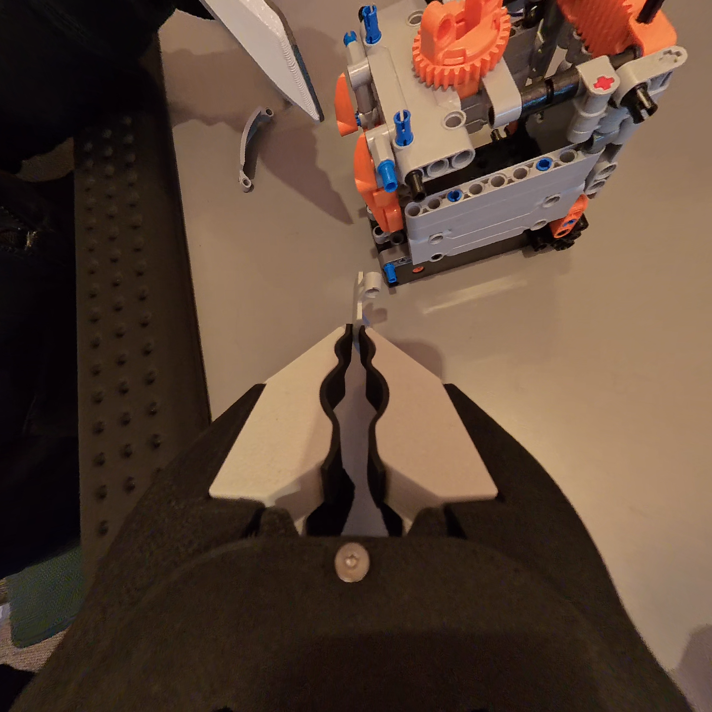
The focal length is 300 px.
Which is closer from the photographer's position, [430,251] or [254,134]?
[430,251]

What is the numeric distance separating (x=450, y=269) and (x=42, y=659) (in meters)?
0.600

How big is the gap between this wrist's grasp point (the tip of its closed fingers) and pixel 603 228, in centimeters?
14.9

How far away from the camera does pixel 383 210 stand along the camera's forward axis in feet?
0.420

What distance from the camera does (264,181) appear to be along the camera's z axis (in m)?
0.239

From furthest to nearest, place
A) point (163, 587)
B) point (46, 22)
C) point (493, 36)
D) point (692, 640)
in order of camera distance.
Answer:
point (46, 22)
point (692, 640)
point (493, 36)
point (163, 587)

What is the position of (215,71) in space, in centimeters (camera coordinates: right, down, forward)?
(-13.2, -26.7, 28.0)

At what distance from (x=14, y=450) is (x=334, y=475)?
0.925ft

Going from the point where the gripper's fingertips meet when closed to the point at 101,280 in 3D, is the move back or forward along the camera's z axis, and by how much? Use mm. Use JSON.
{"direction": "forward", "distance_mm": 82}

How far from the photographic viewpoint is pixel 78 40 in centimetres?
21.7

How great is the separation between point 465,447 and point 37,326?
1.004 feet

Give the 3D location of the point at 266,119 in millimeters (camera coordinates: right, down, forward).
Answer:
(-74, -195, 247)

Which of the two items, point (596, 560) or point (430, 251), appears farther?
point (430, 251)

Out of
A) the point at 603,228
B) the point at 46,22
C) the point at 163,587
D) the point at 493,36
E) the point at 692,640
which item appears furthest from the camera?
the point at 46,22

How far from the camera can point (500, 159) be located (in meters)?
0.131

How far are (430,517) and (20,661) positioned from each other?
75.9 cm

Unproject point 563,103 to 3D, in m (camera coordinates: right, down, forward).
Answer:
(0.072, -0.087, 0.103)

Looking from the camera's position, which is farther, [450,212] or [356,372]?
[356,372]

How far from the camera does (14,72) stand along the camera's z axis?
0.225 meters

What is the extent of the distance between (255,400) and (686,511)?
0.192 m

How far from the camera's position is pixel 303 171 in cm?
23.0

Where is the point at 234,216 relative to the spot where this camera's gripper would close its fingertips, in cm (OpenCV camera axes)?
(-9.8, -9.8, 8.7)

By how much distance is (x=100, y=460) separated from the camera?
0.657 feet

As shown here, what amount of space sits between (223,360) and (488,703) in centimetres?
21.5

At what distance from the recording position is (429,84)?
0.319 ft

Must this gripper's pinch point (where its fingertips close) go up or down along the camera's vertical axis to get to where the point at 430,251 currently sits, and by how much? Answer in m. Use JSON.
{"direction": "up", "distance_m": 0.034}

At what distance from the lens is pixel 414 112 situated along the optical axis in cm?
9.8
